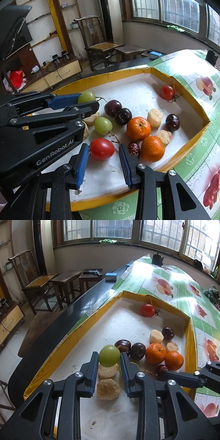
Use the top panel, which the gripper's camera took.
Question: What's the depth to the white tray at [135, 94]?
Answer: That's 0.213 meters.

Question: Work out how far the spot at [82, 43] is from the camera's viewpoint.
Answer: Somewhere near 1.625 meters.

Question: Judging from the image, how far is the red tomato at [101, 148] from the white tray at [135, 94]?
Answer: I get 0.141 meters.

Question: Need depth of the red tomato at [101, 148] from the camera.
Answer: Around 0.110 meters.

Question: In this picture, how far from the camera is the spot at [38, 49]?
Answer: Maybe 1.237 meters.

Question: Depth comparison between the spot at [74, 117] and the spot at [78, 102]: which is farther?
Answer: The spot at [78, 102], by depth.

